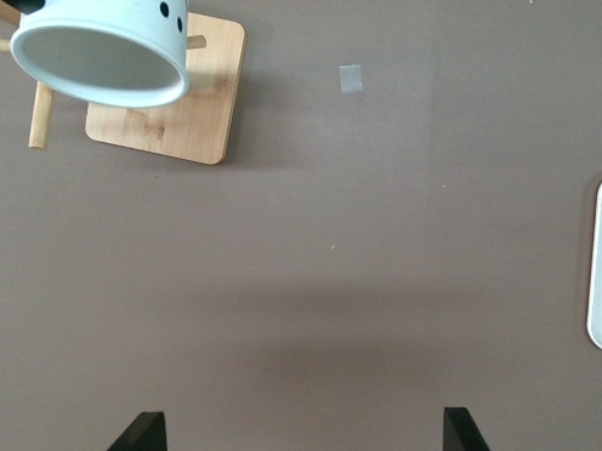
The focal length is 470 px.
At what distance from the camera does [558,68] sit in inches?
20.16

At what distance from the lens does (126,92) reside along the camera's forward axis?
0.350m

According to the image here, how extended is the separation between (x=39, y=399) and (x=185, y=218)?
0.298 m

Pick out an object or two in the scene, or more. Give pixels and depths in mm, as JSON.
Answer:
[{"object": "cup", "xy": [106, 17], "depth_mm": 261}]

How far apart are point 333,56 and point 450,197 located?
0.685ft

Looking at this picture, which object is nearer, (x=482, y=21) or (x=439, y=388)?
(x=482, y=21)

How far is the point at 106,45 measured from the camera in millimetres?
313

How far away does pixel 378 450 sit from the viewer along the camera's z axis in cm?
56.7

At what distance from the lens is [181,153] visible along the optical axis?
21.63 inches

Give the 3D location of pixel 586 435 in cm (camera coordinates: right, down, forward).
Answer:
(35.2, 26.0, 54.1)

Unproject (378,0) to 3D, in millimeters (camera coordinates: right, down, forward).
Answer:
(86, -251, 525)

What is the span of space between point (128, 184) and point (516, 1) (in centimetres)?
48.8

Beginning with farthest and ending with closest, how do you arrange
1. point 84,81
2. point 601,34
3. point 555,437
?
point 555,437 → point 601,34 → point 84,81

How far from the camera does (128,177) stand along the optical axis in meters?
0.568

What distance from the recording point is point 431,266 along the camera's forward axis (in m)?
0.543

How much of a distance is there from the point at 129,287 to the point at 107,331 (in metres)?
0.062

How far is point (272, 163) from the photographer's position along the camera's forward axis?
551mm
